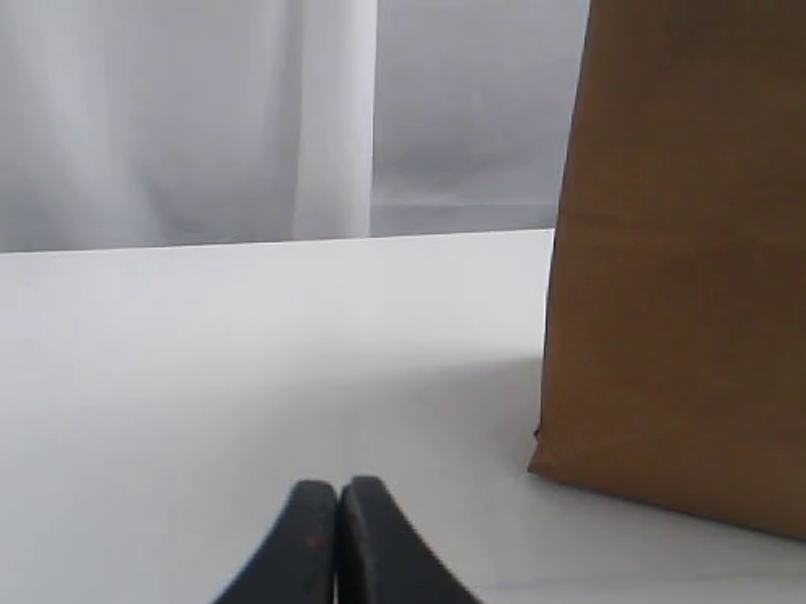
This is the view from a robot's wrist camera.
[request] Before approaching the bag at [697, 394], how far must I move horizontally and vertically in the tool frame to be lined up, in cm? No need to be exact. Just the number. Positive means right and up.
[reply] 15, -6
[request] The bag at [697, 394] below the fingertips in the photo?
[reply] no
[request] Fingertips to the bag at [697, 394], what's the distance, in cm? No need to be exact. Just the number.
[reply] 26
